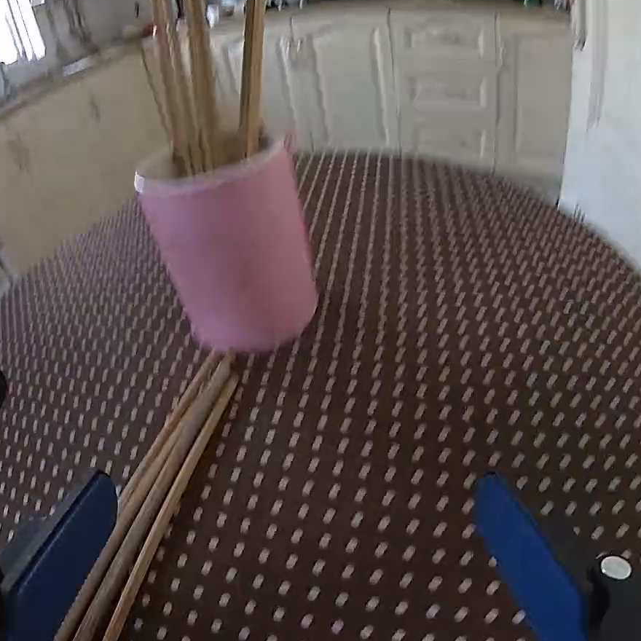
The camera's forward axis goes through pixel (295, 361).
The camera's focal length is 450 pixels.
Locate the pink cup in 3D relative to the camera. Output x, y, z in millimeters, where the axes are x right, y down, z forward.
(-30, -55, 205)
